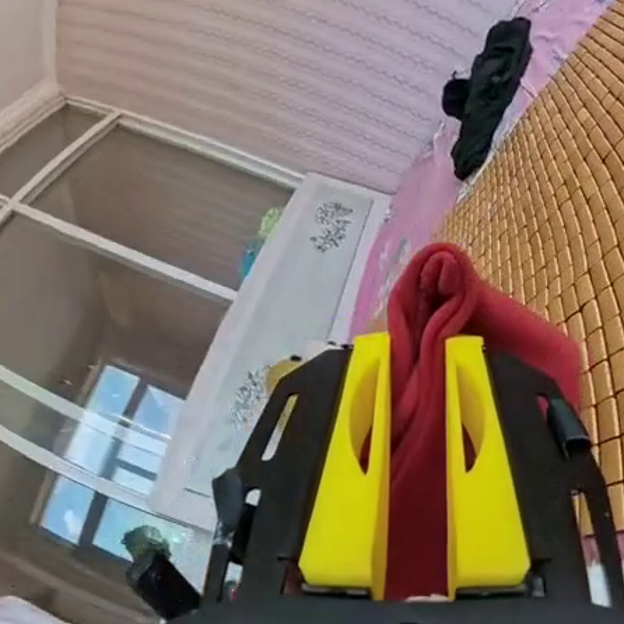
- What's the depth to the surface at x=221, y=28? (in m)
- About 1.87 m.
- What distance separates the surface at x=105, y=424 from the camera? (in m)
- About 1.54 m.
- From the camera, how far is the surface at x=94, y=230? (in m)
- About 2.03 m.
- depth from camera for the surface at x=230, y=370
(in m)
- About 1.63 m.
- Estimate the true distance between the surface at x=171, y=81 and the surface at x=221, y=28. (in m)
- About 0.51 m.
